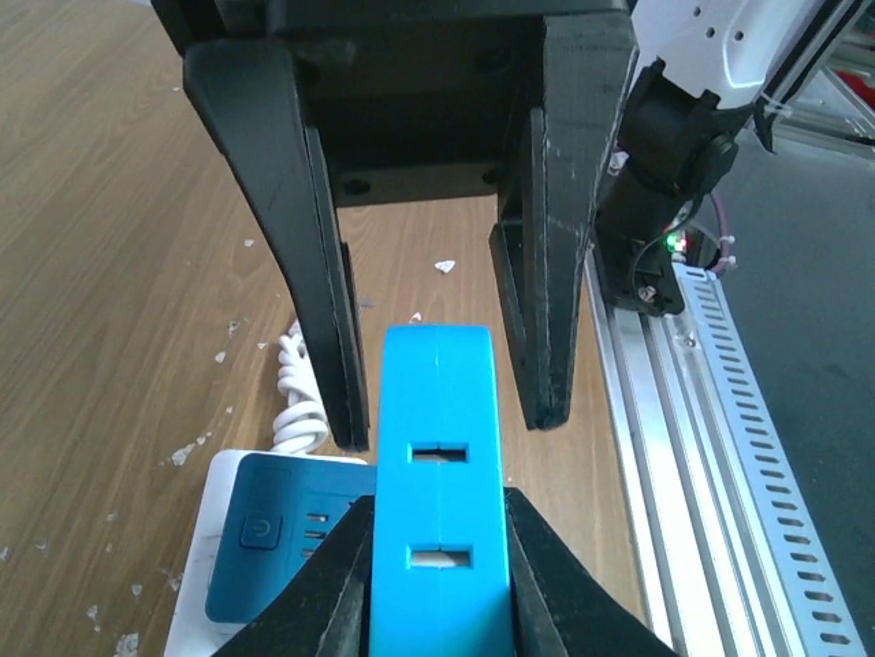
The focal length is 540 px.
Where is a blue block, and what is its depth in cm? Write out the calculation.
Location: (439, 509)
Edges: (376, 491), (502, 491)
Apparent span = 502 − 376 = 126 px
Real span ≈ 1.7 cm
Distance from the camera = focal length × real span / apparent span = 540 × 1.7 / 126 = 7.3 cm
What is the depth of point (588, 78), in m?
0.101
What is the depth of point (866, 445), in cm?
39.8
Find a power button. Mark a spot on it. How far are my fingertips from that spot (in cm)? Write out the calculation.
Where the fingertips would meet: pixel (439, 526), depth ≈ 9.5 cm
Power button: pixel (263, 527), depth ≈ 18.7 cm
Forward = object depth − fingertip depth = 18.7 − 9.5 = 9.2 cm
Right of the fingertips ≈ -6.1 cm
Down from the fingertips ≈ 3.4 cm
Straight-line distance = √(forward² + right² + down²) = √(9.2² + (-6.1)² + 3.4²) = 11.6 cm
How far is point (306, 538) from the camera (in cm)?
18.9
